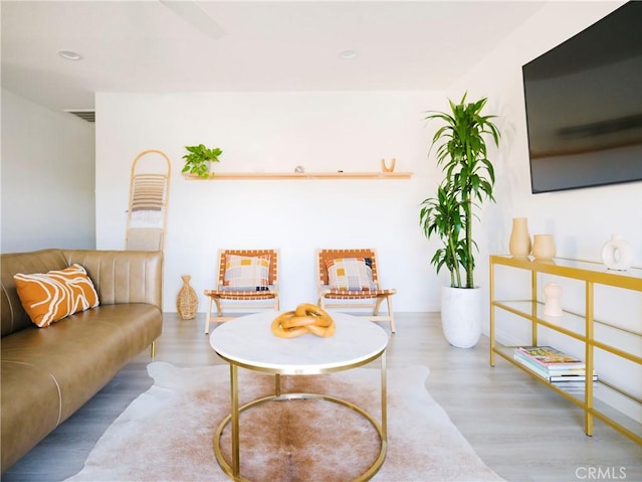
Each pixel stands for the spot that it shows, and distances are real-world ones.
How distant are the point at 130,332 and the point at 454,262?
231 cm

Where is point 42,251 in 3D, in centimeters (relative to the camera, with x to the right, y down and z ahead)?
(-184, 7, 225)

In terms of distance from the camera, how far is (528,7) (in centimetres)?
227

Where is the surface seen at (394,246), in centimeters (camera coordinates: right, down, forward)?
(83, 6, 382)

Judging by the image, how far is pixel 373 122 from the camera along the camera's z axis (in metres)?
3.79

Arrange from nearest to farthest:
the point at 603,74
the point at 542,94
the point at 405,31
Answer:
the point at 603,74 < the point at 542,94 < the point at 405,31

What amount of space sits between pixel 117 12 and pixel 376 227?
114 inches

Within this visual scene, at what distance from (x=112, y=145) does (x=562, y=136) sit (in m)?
4.24

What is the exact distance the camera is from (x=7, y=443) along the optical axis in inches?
42.4

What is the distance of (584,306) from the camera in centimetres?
194

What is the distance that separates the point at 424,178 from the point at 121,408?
11.2ft

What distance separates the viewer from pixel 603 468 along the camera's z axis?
135 centimetres

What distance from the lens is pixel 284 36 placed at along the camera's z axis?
2633 mm

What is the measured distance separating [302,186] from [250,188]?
0.59m

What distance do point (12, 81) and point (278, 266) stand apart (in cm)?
331

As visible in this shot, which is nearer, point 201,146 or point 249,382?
point 249,382

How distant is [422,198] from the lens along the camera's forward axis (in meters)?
3.81

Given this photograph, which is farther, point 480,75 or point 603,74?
point 480,75

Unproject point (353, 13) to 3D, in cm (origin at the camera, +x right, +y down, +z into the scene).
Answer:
(22, -158, 235)

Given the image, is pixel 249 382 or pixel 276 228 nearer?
pixel 249 382

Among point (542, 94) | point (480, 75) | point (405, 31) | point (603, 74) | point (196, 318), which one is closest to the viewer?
point (603, 74)

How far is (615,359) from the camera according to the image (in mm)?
1735

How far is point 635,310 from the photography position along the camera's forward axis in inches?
64.6
